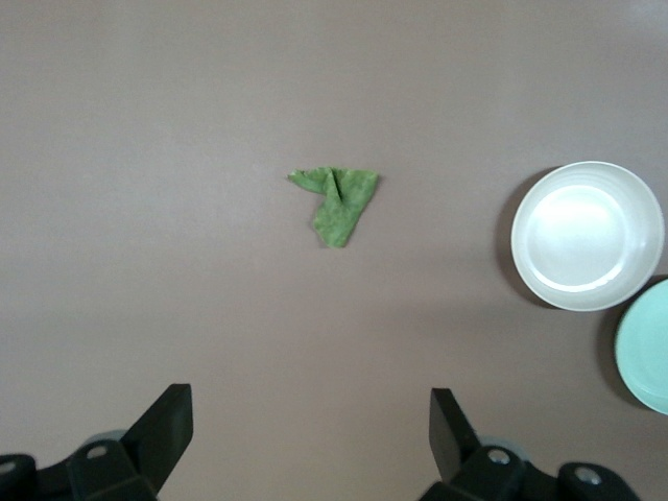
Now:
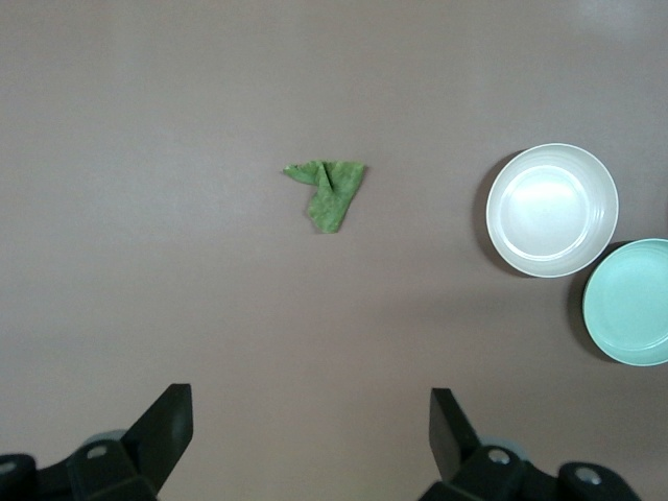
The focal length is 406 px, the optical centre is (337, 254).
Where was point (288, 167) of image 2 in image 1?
[294, 173]
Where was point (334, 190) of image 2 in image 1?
[343, 201]
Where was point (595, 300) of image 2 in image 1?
[630, 339]
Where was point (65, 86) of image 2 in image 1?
[57, 72]
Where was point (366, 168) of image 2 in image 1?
[380, 178]
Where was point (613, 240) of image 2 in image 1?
[655, 273]
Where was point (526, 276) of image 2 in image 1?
[552, 307]
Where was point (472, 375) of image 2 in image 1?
[485, 413]
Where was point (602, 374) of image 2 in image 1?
[633, 422]
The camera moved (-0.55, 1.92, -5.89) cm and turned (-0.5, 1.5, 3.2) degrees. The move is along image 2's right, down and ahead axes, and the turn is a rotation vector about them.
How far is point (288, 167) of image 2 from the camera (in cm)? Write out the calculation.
In image 1: (294, 173)
Lens distortion: small
With the camera's turn undone = (294, 173) rotated by (0.5, -1.5, -3.2) degrees = (279, 172)
Parallax in x = 279 - 288 = -9 px, too small to triangulate
Estimated depth ≈ 60.3 cm
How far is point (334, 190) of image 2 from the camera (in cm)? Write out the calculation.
In image 1: (343, 201)
Lens distortion: small
With the camera's turn undone = (343, 201) rotated by (0.5, -1.5, -3.2) degrees = (329, 197)
Parallax in y = 197 - 190 = 7 px, too small to triangulate
Estimated depth ≈ 60.4 cm
